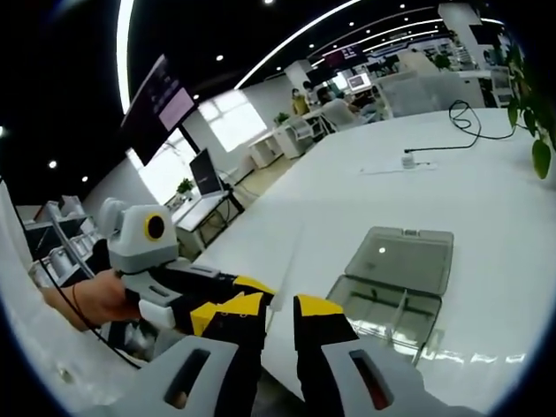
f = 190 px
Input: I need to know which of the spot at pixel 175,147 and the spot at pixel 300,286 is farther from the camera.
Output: spot at pixel 175,147
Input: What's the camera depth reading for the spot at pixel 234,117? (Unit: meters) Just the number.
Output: 5.04
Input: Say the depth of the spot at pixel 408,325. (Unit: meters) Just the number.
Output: 0.17
